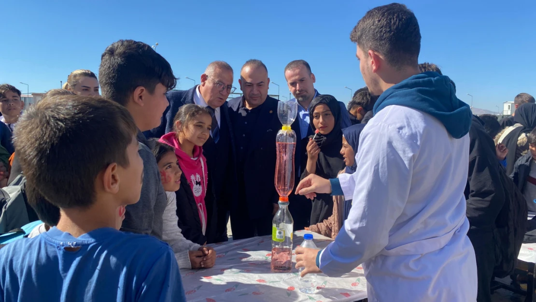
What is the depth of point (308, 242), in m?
1.909
